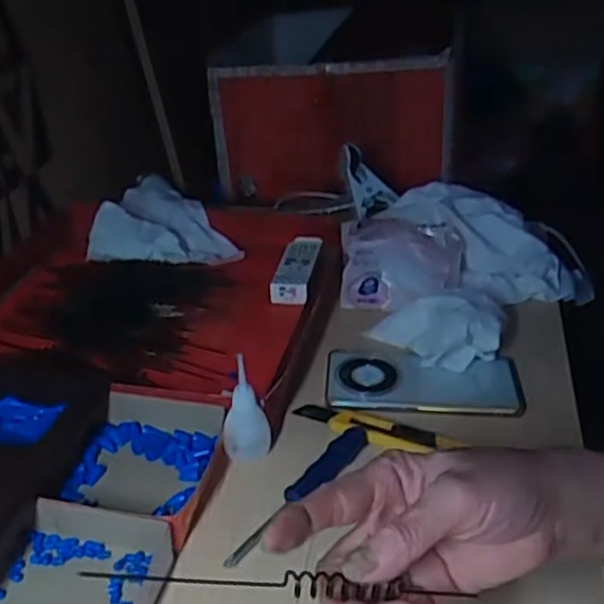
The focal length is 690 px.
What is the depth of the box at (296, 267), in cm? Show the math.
Edges: (303, 237), (284, 305)
Actual size parallel to the image plane: about 8.0 cm
Apparent size = sqrt((303 - 284)^2 + (305 - 237)^2) = 71 px
Distance from the camera = focal length * actual size / apparent size = 690 * 8.0 / 71 = 77.7 cm
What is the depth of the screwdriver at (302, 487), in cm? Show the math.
Edges: (226, 567), (364, 429)
Actual size parallel to the image plane: about 14.2 cm
Apparent size = sqrt((364 - 226)^2 + (567 - 429)^2) = 195 px
Distance from the camera = focal length * actual size / apparent size = 690 * 14.2 / 195 = 50.2 cm
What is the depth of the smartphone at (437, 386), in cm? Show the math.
Edges: (326, 378), (521, 387)
Actual size parallel to the image plane: about 17.6 cm
Apparent size = sqrt((521 - 326)^2 + (387 - 378)^2) = 195 px
Distance from the camera = focal length * actual size / apparent size = 690 * 17.6 / 195 = 62.3 cm
